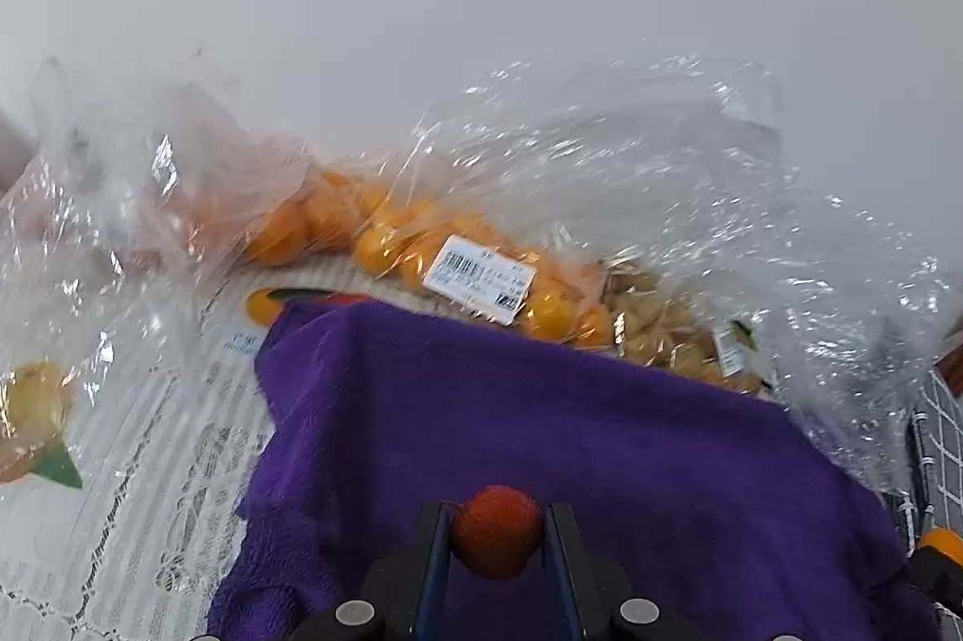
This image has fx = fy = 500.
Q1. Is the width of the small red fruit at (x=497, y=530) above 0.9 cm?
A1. yep

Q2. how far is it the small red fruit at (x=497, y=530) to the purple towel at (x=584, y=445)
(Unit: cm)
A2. ~13.9 cm

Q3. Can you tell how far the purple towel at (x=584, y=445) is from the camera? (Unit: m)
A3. ~0.245 m

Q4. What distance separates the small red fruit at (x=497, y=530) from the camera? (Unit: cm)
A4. ~11.3 cm

